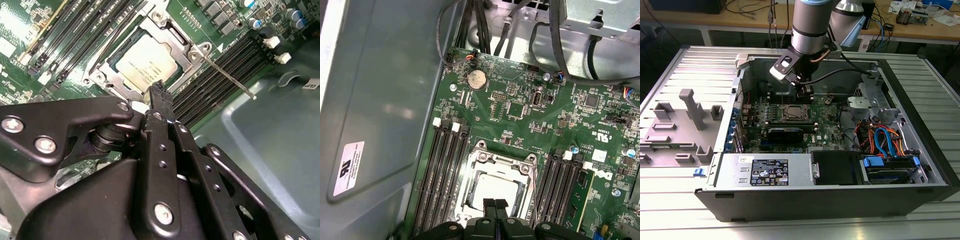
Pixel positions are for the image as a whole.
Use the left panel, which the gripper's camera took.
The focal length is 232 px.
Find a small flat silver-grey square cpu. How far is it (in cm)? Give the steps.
Location: (146, 64)
Edges: (127, 83), (166, 48)
Size in the image = √((166 - 127)² + (83 - 48)²) = 52 px
Real size ≈ 4.5 cm
Distance from the camera = focal length × real size / size in the image = 232 × 4.5 / 52 = 20.1 cm
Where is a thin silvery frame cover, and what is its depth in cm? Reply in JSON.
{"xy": [178, 39], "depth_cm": 19.0}
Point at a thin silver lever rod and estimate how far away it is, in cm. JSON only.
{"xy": [230, 78], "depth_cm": 20.9}
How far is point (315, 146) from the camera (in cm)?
15.3
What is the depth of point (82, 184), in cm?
6.9
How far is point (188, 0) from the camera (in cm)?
18.0
